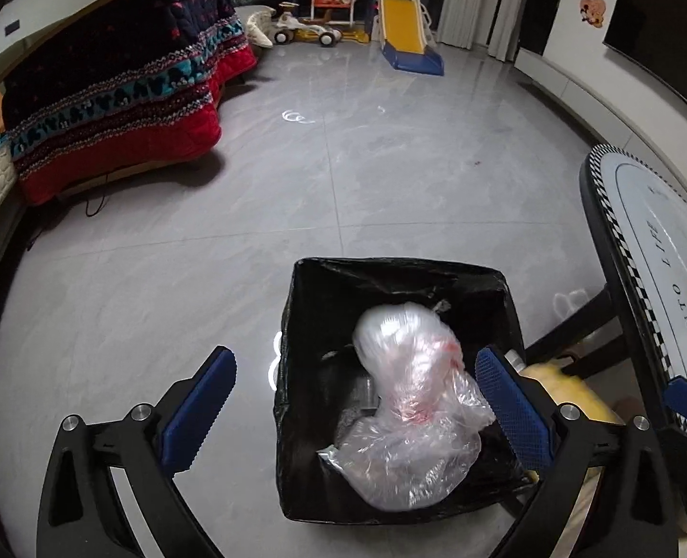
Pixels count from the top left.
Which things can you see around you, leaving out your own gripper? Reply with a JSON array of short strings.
["bin with a black liner", "clear plastic bag", "table with a checkered edge", "dark patterned cloth with a red border", "toy slide", "ride-on toy", "grey tiled floor"]
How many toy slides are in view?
Just one
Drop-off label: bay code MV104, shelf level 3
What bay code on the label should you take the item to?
The bay code is MV104.
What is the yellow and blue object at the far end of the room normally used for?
Children sliding down for fun
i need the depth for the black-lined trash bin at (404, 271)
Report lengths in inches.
Roughly 16.8 inches
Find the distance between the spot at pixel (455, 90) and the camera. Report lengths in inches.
Roughly 58.2 inches
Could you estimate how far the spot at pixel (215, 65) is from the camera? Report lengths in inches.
Roughly 34.9 inches
